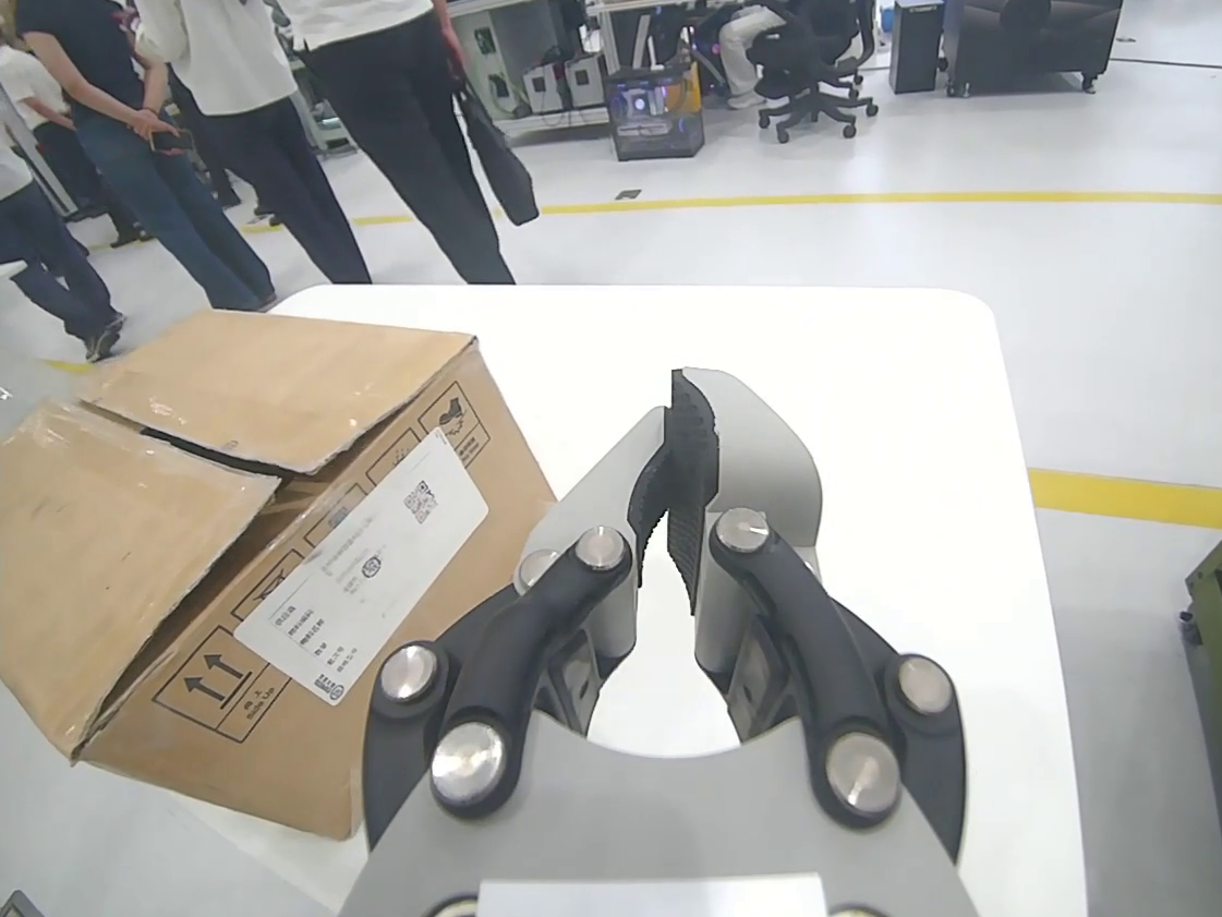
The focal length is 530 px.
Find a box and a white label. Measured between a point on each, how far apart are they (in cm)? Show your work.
Box: pixel (258, 504), depth ≈ 22.7 cm
White label: pixel (322, 628), depth ≈ 24.3 cm
Gap in the image plane ≈ 6.4 cm
Depth gap = 24.3 − 22.7 = 1.6 cm
Total distance = √(gap in the image plane² + depth gap²) = √(6.4² + 1.6²) = 6.6 cm
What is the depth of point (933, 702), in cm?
6.4
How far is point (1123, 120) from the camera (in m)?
2.338
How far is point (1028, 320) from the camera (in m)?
1.454
